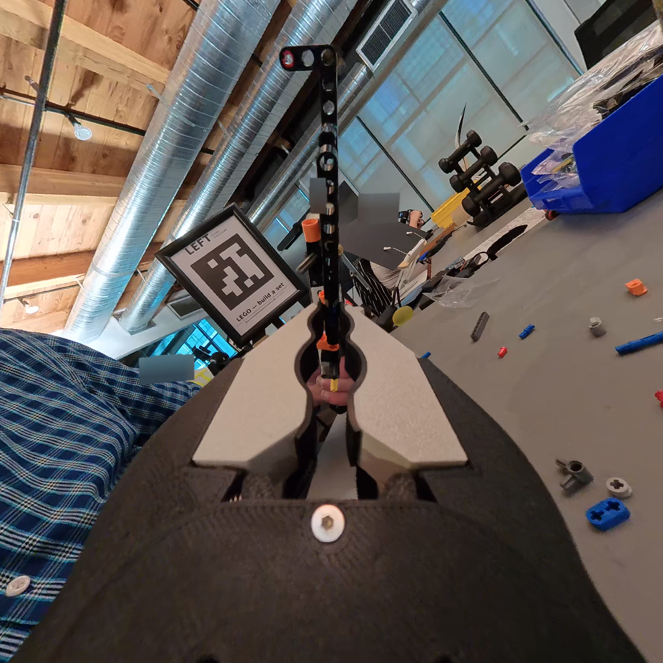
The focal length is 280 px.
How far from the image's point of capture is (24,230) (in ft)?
9.23

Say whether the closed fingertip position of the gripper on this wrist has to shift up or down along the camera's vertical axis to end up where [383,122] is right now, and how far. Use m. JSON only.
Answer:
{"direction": "up", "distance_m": 3.310}

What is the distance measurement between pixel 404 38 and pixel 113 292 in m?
4.90

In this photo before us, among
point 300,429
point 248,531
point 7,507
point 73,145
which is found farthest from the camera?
point 73,145

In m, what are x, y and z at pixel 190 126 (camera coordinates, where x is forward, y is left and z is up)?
(2.520, 1.278, 1.856)

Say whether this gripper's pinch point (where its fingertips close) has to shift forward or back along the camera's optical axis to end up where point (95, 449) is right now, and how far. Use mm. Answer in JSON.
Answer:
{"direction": "forward", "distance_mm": 104}

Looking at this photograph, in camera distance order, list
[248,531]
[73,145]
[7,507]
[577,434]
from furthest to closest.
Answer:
[73,145] > [7,507] > [577,434] > [248,531]

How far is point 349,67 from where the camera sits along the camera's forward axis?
12.880 feet

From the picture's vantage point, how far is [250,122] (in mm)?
2953

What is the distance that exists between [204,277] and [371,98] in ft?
16.93

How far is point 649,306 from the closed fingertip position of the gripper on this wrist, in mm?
226

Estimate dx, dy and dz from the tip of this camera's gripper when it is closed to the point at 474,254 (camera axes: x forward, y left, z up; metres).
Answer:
(0.635, -0.405, 0.204)

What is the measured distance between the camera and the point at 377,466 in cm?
7.1

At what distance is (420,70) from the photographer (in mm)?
4071

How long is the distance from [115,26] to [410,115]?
372.9cm

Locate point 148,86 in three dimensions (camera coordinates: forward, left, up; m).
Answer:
(2.309, 1.521, 2.037)

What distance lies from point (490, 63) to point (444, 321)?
5.37 meters

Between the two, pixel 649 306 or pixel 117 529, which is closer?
pixel 117 529

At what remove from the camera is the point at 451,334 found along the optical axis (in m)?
0.40

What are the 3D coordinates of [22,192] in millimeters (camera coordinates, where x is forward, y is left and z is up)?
(2117, 2351, 1061)

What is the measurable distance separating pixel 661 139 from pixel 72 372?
2.275 feet

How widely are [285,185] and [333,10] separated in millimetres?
2330

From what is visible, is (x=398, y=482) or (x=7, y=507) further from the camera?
(x=7, y=507)

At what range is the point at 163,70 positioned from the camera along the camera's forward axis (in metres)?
2.49

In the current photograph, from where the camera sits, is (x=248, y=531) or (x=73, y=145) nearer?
(x=248, y=531)

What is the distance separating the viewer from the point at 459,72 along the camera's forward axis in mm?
3952

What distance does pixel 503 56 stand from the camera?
3766 mm
